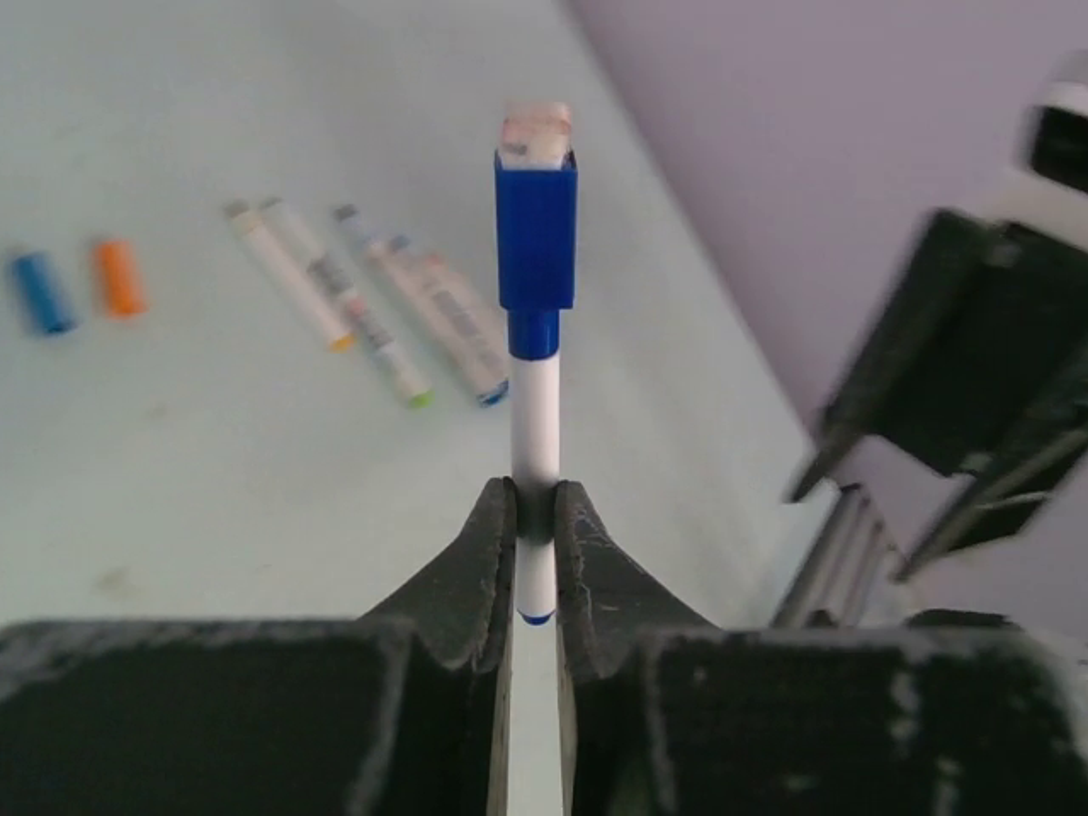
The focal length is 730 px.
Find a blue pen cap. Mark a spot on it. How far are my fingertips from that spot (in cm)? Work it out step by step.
Where the fingertips would meet: at (537, 496), depth ≈ 14.9 cm
Blue pen cap: at (536, 194), depth ≈ 10.6 cm
Forward = object depth - fingertip depth = 10.6 - 14.9 = -4.3 cm
Right of the fingertips ≈ 0.1 cm
Down from the fingertips ≈ -4.9 cm
Straight-line distance = sqrt(forward^2 + right^2 + down^2) = sqrt((-4.3)^2 + 0.1^2 + (-4.9)^2) = 6.5 cm
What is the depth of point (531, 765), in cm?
36.3
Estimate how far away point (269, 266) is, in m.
0.36
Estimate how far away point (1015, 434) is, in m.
0.25
